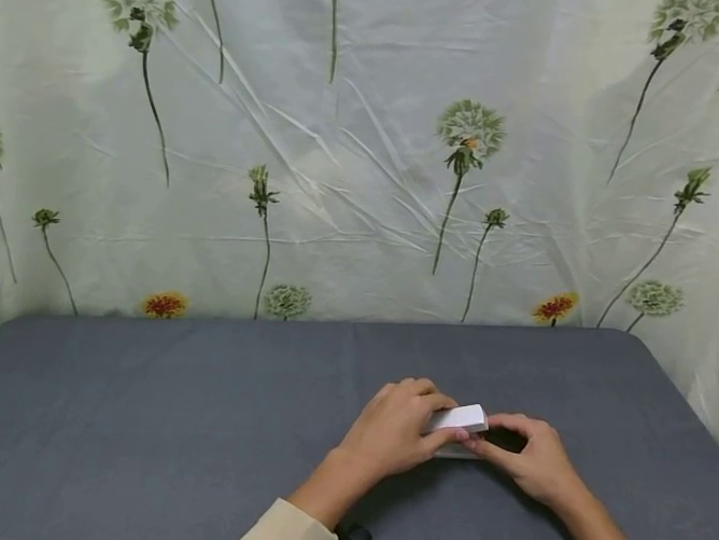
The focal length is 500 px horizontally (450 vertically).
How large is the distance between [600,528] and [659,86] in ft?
1.857

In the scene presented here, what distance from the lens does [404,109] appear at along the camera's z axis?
61.7cm

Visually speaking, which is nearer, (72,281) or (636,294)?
(72,281)

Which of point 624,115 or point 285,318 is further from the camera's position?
point 285,318

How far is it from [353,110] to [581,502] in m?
0.541

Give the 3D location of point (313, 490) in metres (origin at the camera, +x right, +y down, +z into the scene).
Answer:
(-0.045, 0.231, 0.480)

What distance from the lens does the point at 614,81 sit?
0.624m

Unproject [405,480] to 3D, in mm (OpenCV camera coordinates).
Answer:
(52, 265, 581)

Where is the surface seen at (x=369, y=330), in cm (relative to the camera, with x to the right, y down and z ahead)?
(1.5, 10.0, 76.4)

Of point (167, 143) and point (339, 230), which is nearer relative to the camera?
point (167, 143)

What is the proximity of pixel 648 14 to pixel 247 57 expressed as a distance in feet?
1.515

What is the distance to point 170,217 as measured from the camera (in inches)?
27.27

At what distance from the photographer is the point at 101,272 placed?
73.9 cm

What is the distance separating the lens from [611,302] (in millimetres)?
877

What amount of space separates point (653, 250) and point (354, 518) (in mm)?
611

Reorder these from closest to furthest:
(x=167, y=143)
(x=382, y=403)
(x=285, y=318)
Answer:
(x=382, y=403)
(x=167, y=143)
(x=285, y=318)

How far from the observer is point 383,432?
52.1cm

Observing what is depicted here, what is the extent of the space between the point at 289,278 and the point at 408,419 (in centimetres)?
32.2

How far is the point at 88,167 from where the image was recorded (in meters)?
0.638

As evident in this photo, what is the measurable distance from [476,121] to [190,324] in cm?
52.7

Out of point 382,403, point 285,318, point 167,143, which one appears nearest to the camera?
point 382,403

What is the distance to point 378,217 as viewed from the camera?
0.710 meters

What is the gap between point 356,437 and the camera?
1.702 feet
